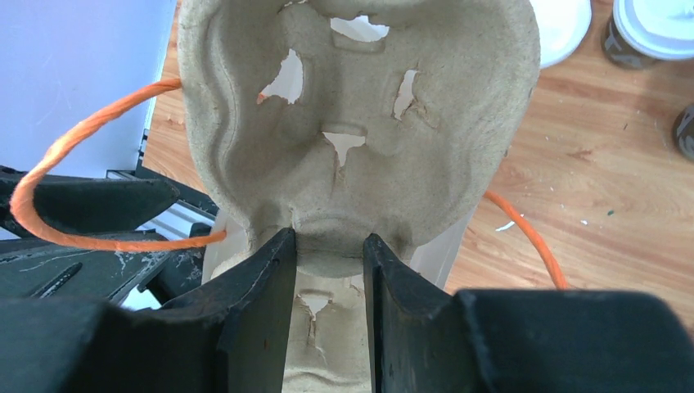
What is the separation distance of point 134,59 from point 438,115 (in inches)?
24.92

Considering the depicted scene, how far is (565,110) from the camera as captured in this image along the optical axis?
1.209 feet

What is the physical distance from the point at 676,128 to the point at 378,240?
38.1 centimetres

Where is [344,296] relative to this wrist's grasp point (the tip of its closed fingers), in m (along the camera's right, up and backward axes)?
(0.006, -0.036, -0.036)

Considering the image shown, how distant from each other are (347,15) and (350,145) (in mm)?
53

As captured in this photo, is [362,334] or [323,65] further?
[362,334]

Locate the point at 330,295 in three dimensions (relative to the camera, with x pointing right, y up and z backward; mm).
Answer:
(-7, -53, -183)

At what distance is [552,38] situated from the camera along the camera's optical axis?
0.349 meters

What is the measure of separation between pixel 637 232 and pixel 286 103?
392 millimetres

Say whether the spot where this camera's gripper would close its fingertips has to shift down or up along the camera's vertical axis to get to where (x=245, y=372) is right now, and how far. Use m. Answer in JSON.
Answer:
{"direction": "down", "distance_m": 0.022}

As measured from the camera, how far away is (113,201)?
0.199 metres

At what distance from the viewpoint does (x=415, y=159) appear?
13.8 cm

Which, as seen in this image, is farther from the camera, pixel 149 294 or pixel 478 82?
pixel 149 294

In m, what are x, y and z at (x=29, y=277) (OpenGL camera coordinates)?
(-0.132, -0.035, -0.146)

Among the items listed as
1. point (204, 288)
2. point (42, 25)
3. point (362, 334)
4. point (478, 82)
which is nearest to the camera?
point (204, 288)

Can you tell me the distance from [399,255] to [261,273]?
0.062 meters

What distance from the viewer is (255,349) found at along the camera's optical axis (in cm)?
8.7

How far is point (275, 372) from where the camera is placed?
0.110 meters

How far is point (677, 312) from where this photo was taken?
0.344 metres

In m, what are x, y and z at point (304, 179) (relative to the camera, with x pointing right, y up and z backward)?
(-0.016, 0.006, -0.143)

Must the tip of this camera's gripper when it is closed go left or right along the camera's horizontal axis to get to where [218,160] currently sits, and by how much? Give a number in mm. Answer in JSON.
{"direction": "left", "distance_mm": 37}

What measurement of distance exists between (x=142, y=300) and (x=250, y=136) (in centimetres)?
35.0

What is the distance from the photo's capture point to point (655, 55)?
0.881 feet

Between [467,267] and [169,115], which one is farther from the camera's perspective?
[169,115]

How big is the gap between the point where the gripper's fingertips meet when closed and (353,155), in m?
0.036

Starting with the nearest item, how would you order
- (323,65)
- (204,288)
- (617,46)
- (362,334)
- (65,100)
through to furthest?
(204,288) < (323,65) < (362,334) < (617,46) < (65,100)

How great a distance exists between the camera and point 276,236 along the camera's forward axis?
136mm
